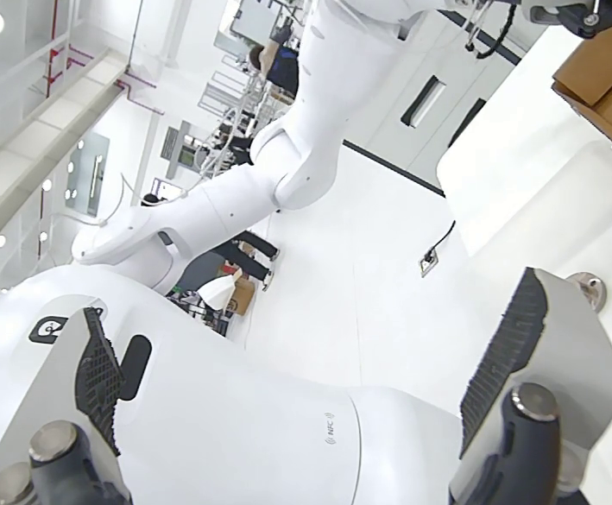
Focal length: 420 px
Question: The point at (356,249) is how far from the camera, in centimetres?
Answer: 327.5 cm or so.

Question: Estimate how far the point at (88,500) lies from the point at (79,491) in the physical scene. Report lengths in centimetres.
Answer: It comes to 0.5 cm.

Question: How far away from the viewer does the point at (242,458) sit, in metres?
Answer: It's roughly 0.399 m from the lens.

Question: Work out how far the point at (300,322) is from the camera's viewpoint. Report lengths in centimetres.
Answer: Maybe 383.8 cm.

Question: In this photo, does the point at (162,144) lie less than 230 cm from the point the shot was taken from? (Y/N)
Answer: N.

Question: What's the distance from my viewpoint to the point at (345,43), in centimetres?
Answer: 43.3 cm from the camera.

